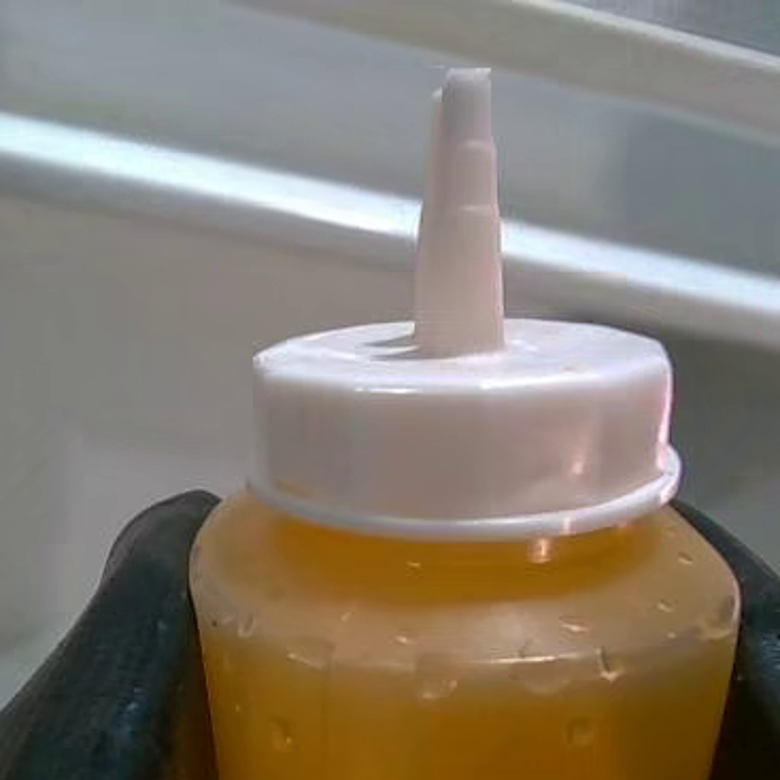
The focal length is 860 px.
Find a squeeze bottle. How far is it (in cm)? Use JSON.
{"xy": [470, 628], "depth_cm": 5.8}
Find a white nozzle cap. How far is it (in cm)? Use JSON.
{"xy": [462, 424], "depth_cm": 5.7}
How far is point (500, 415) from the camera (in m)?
0.057
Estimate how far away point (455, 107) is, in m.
0.064
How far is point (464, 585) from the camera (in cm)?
6.0
